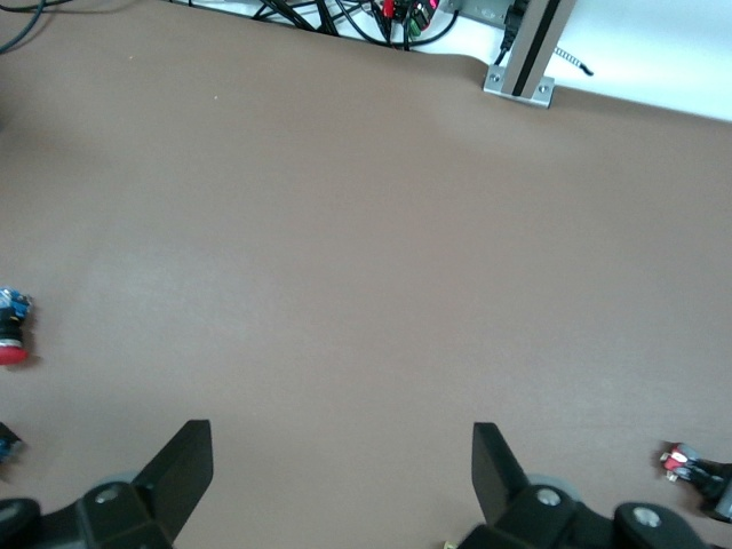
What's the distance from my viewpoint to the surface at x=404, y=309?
It's about 0.470 m away.
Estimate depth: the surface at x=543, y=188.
Close to 0.502 m.
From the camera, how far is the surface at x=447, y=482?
The depth is 0.422 m.
